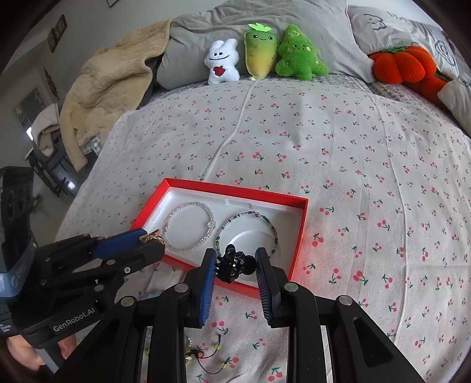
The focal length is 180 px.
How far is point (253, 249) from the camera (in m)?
0.167
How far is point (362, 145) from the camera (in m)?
0.244
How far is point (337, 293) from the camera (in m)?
0.144
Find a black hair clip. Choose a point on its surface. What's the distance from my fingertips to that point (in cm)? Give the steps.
Where the fingertips would meet: pixel (238, 257), depth ≈ 12.9 cm
Black hair clip: pixel (233, 265), depth ≈ 11.0 cm
Forward = object depth - fingertip depth = 11.0 - 12.9 = -1.9 cm
Right of the fingertips ≈ -0.3 cm
Down from the fingertips ≈ 0.0 cm
Straight-line distance = sqrt(forward^2 + right^2 + down^2) = sqrt((-1.9)^2 + (-0.3)^2 + 0.0^2) = 1.9 cm
